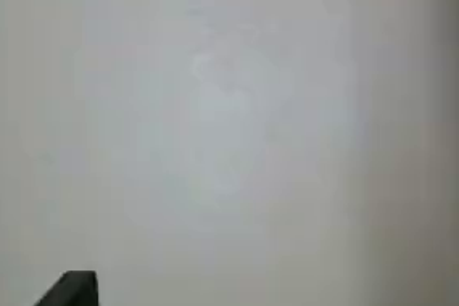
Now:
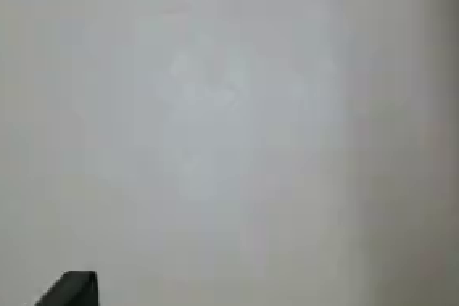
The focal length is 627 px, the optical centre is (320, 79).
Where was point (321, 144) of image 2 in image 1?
[331, 151]
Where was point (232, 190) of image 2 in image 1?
[241, 194]
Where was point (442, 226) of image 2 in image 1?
[447, 237]
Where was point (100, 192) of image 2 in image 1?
[110, 191]
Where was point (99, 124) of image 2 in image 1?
[112, 124]
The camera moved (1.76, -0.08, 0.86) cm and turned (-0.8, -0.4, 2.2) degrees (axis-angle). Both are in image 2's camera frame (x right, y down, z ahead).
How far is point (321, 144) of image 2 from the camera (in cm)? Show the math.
Match in image 1: (331, 151)
Lens distortion: small
Corrected for the turn = (331, 151) rotated by (0.8, 0.4, -2.2) degrees = (338, 142)
Parallax in x = 338 - 321 = 17 px
Pixels from centre = 338 - 320 = 18 px
Depth = (focal length * move right - pixels from centre * move ahead) / parallax = (627 * 1.76 - 18 * 0.86) / 17 = (1103.52 - 15.48) / 17 = 1088.04 / 17 = 64.0 cm
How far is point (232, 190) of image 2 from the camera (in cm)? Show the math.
Match in image 1: (241, 194)
Lens distortion: small
Corrected for the turn = (241, 194) rotated by (0.8, 0.4, -2.2) degrees = (250, 188)
Parallax in x = 250 - 232 = 18 px
Pixels from centre = 250 - 320 = -70 px
Depth = (focal length * move right - pixels from centre * move ahead) / parallax = (627 * 1.76 - (-70) * 0.86) / 18 = (1103.52 - (-60.2)) / 18 = 1163.72 / 18 = 64.7 cm
